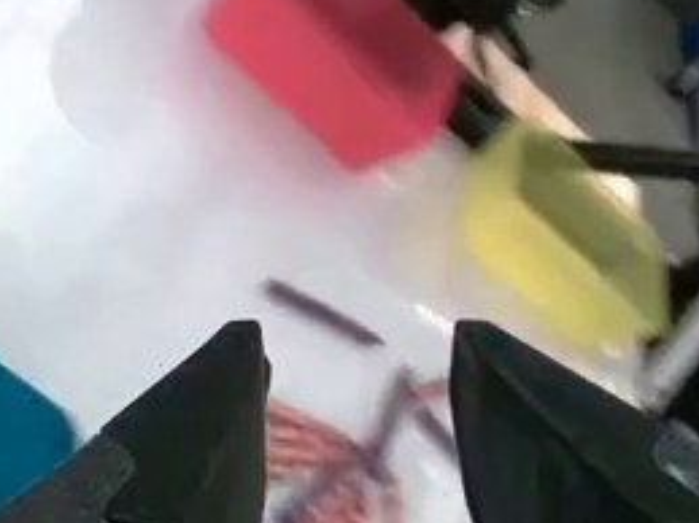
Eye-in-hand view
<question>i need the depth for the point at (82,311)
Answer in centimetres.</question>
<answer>47.1 cm</answer>
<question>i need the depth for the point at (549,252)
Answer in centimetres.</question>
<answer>78.8 cm</answer>
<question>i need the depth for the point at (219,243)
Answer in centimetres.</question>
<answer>57.5 cm</answer>
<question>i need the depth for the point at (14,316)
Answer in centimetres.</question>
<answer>43.8 cm</answer>
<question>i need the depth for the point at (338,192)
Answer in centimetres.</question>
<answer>70.0 cm</answer>
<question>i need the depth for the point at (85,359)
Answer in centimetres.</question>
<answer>45.8 cm</answer>
